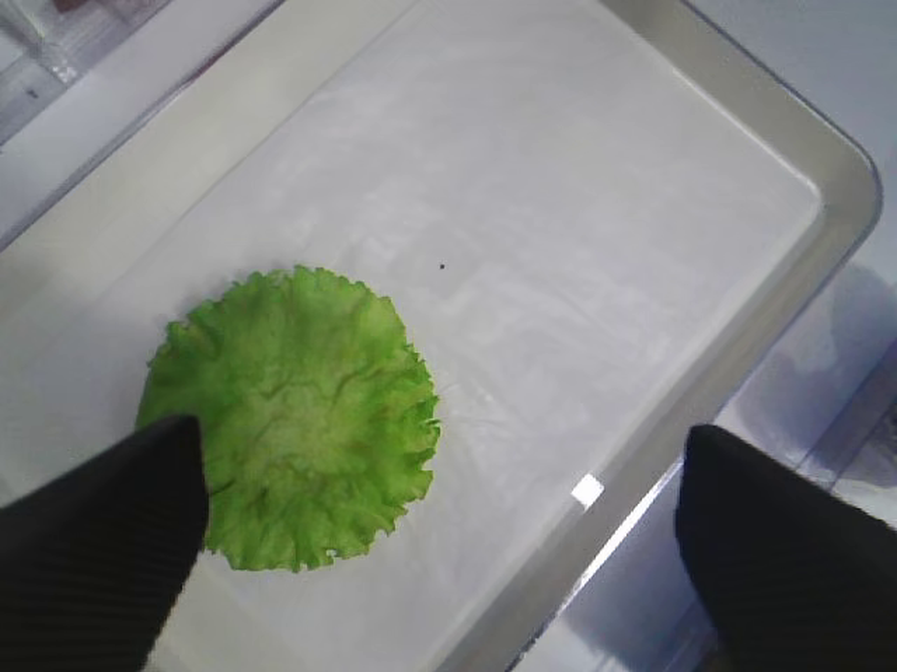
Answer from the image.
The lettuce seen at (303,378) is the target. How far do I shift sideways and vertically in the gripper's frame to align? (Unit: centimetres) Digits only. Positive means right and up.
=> (-5.7, -5.5)
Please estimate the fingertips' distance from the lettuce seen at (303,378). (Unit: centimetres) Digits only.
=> 15.9
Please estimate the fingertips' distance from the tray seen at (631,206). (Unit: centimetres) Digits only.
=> 21.9
